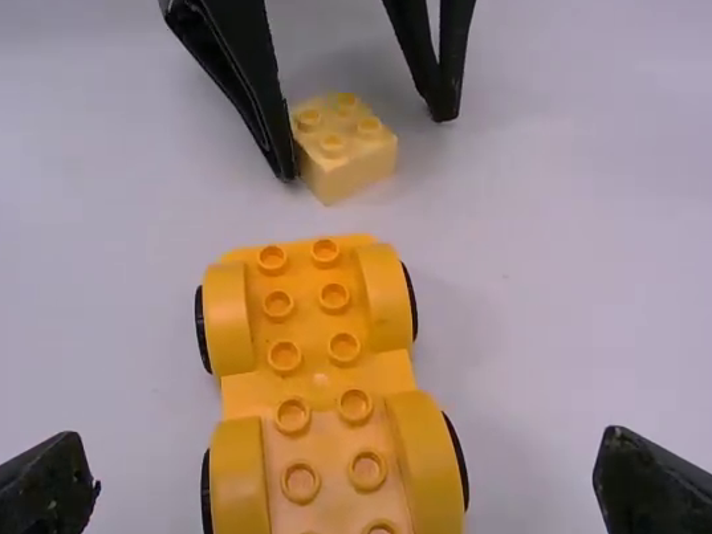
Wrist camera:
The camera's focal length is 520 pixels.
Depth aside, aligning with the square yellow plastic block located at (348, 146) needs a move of 0.1 inches right and 1.2 inches up.
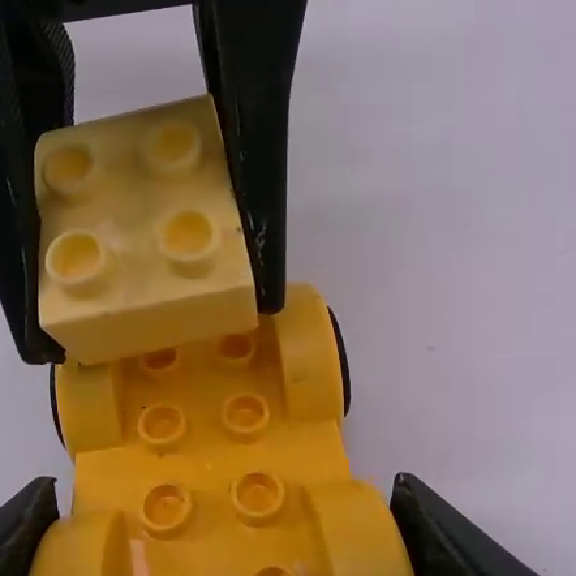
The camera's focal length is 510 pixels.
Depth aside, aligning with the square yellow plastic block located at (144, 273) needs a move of 0.5 inches left and 1.8 inches up.
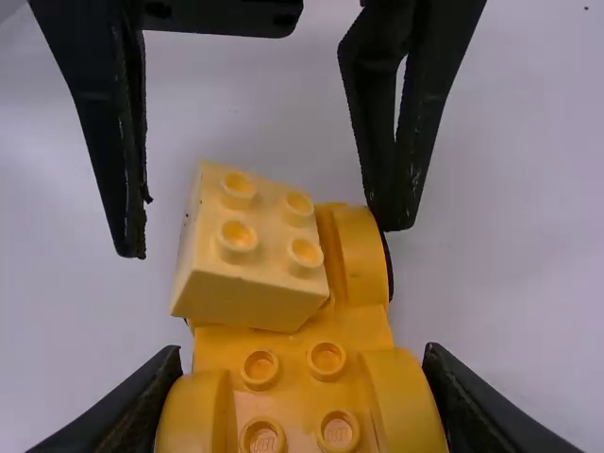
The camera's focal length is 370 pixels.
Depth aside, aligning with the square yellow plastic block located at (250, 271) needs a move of 0.5 inches left and 1.2 inches up.
